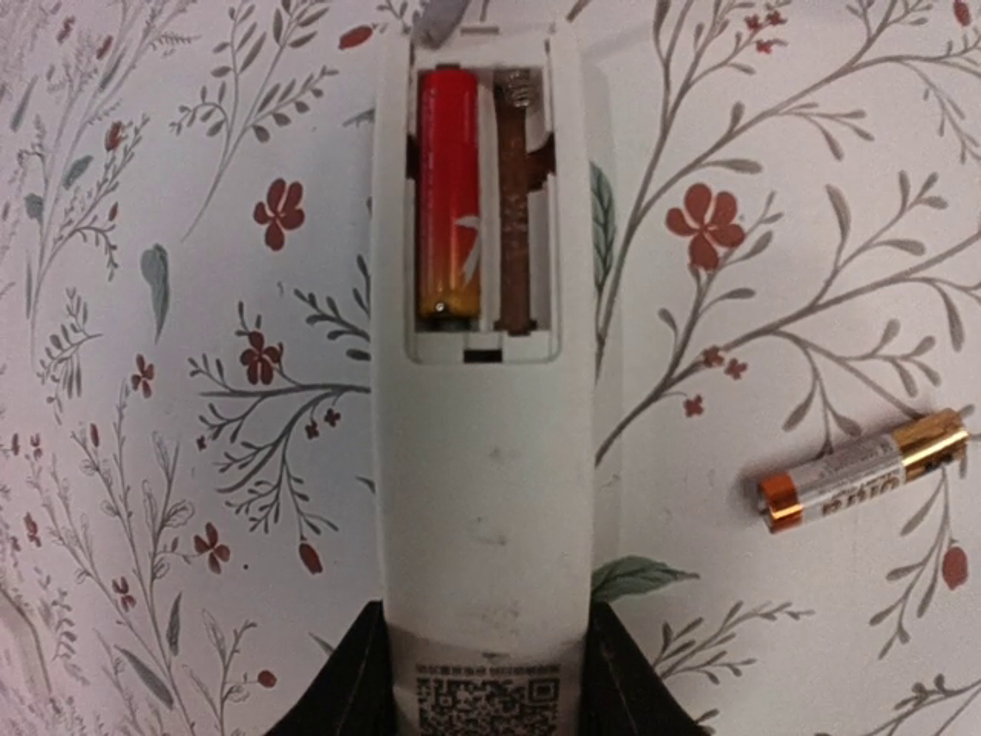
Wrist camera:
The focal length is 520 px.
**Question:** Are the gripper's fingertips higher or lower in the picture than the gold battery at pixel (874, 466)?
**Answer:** lower

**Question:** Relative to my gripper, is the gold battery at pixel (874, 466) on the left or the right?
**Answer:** right

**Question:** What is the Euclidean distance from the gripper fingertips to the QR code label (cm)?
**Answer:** 3.2

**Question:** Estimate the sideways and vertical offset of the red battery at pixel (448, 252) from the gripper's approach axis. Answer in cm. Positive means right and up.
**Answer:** -0.6, 6.8

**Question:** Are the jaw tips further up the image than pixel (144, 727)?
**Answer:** yes

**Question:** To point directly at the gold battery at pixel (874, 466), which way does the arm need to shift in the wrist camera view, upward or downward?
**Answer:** up

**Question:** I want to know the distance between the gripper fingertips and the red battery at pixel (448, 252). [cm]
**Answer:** 7.0

